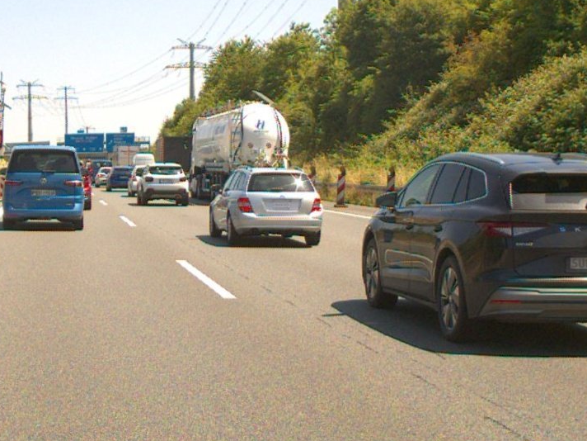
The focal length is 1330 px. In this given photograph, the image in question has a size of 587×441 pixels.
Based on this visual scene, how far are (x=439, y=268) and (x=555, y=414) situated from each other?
13.8 feet

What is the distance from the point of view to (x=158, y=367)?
9.97m

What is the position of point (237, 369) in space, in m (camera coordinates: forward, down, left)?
(10.02, 1.06, 0.43)

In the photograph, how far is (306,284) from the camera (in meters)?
17.0

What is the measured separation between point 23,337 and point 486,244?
3997 millimetres

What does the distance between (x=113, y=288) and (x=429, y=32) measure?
6147cm

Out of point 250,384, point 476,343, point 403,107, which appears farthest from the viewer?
point 403,107

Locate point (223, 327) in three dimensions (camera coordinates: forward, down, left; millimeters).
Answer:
(12433, 943, 648)

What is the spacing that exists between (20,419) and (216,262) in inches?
498

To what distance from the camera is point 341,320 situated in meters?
13.3

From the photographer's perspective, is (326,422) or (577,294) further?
(577,294)

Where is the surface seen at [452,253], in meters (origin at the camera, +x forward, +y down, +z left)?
(12.02, 0.27, -1.37)

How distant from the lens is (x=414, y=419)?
8.21 meters

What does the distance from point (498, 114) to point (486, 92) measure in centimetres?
412

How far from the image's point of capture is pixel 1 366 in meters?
9.92

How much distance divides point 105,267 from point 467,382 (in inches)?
421

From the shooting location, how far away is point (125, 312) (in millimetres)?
13543

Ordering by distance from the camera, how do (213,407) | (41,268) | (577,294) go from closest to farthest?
1. (213,407)
2. (577,294)
3. (41,268)

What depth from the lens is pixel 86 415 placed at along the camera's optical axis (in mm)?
7970

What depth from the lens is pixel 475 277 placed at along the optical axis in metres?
11.6

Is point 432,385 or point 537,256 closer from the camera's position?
point 432,385

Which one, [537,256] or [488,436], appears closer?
[488,436]

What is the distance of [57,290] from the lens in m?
15.8
